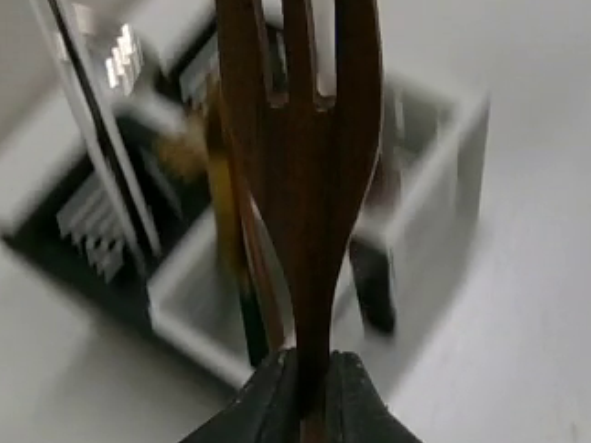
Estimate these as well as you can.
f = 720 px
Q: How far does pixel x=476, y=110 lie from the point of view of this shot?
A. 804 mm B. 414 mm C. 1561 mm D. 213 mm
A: B
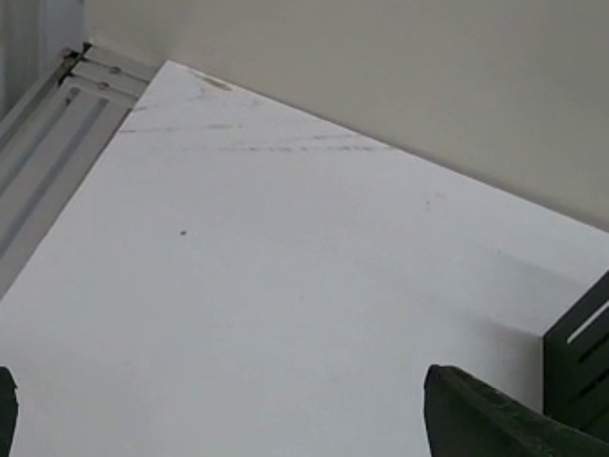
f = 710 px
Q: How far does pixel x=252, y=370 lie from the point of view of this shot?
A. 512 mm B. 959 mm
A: A
